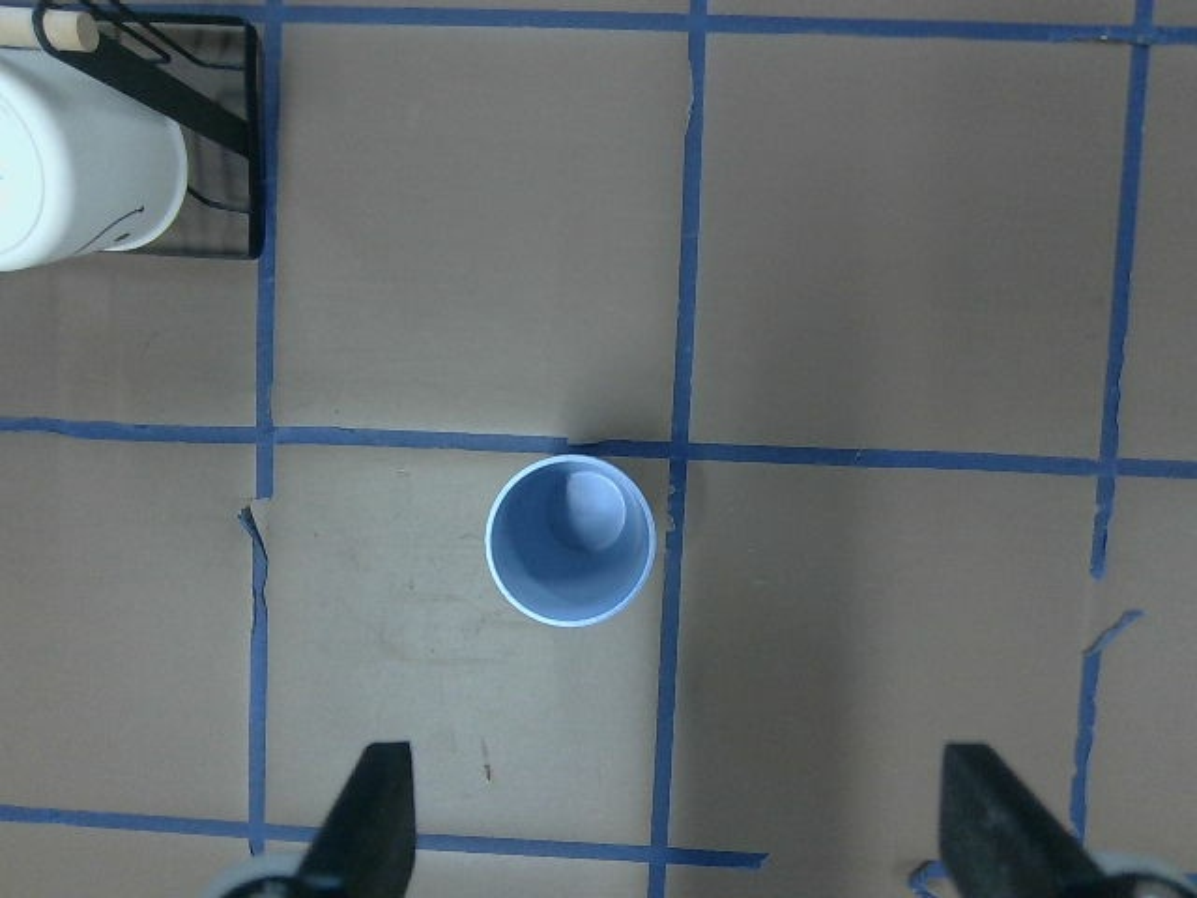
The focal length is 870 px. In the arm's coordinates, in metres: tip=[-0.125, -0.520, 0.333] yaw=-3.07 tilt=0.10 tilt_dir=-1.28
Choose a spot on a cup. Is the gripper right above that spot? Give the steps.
Cup: at (571, 545)
Where the gripper would land: (646, 566)
Offset right in the picture ≈ -0.041 m
Offset up in the picture ≈ -0.002 m
Picture right, in the arm's axes = (cos(yaw), sin(yaw)) = (cos(-3.07), sin(-3.07)) = (-0.997, -0.072)
Picture up, in the arm's axes = (-sin(yaw), cos(yaw)) = (0.072, -0.997)
Move = offset right × picture right + offset up × picture up = -0.041 × (-0.997, -0.072) + (-0.002) × (0.072, -0.997) = (0.041, 0.005) m
New position = tip + move = (-0.125, -0.520) + (0.041, 0.005) = (-0.084, -0.515) m
Length of the move = √(0.041² + 0.005²) = 0.041 m
Lined up (within 0.02 m)? 0.041 ≥ 0.02, so no
